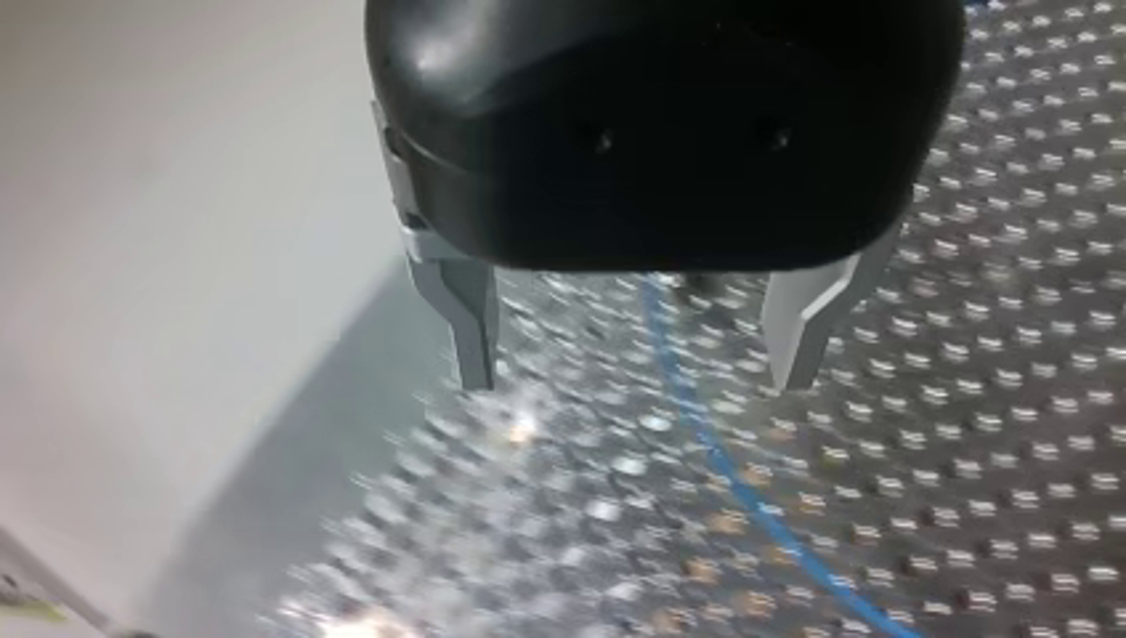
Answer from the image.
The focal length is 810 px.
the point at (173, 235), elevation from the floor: 0.0 cm.
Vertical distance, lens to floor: 29.2 cm.
